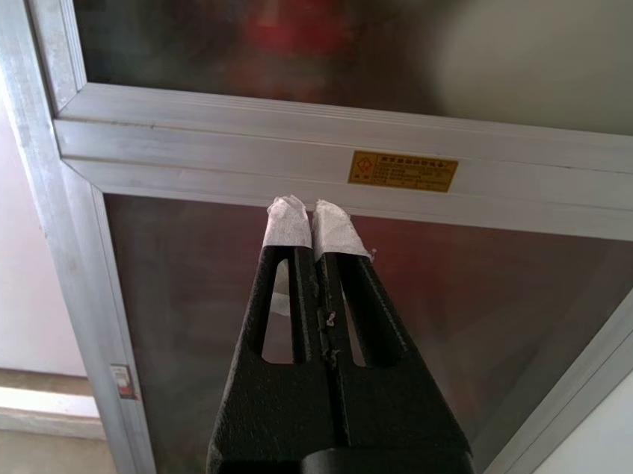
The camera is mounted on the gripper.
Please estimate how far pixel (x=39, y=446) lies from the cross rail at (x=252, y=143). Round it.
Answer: 109 cm.
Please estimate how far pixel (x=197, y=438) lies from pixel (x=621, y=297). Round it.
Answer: 59 cm.
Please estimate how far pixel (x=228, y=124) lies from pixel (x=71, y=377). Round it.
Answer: 88 cm.
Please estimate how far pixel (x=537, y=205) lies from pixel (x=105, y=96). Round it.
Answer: 36 cm.
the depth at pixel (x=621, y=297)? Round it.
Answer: 49 cm.
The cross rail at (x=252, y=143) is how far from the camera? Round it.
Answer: 39 cm.
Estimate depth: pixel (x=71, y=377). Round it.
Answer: 101 cm.
